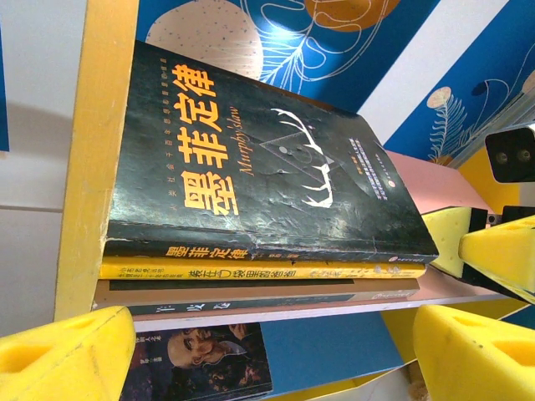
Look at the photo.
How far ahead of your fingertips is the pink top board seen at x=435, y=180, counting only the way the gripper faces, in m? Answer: 0.320
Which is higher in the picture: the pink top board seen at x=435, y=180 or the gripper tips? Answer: the pink top board seen at x=435, y=180
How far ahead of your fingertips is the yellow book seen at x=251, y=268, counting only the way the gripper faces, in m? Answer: 0.060
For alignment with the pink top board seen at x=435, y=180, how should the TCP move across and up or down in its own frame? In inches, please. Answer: right 8.2 and down 3.4
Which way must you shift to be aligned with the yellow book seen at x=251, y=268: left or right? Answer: left
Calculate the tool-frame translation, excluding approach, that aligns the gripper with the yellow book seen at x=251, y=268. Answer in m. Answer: left 0.010 and down 0.027
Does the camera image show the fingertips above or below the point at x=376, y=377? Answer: above
